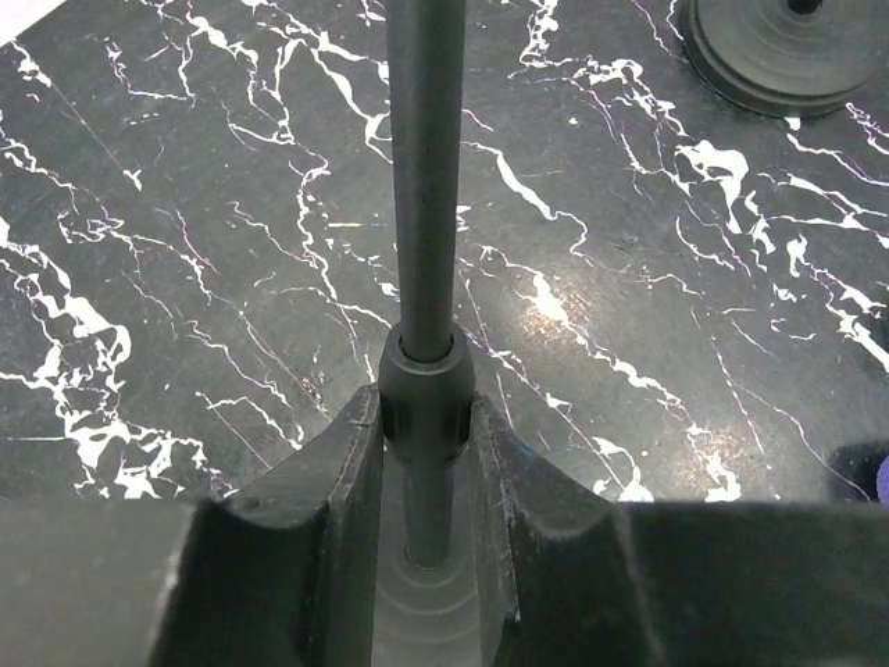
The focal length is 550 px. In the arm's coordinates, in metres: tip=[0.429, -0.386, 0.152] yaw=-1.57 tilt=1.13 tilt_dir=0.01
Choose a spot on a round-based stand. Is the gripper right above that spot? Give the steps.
Round-based stand: at (775, 56)
Spot straight below the gripper: (427, 404)
Gap right in the image ≈ 0.187 m
Gap up in the image ≈ 0.204 m
Image right, in the arm's axes = (cos(yaw), sin(yaw)) = (cos(-1.57), sin(-1.57)) = (0.001, -1.000)
Image up, in the arm's axes = (-sin(yaw), cos(yaw)) = (1.000, 0.001)
Move = gap right × image right + gap up × image up = 0.187 × (0.001, -1.000) + 0.204 × (1.000, 0.001) = (0.204, -0.187) m
New position = tip + move = (0.429, -0.386) + (0.204, -0.187) = (0.633, -0.573) m
Distance to move = √(0.204² + (-0.187)²) = 0.277 m
Lined up (within 0.02 m)? 0.277 ≥ 0.02, so no
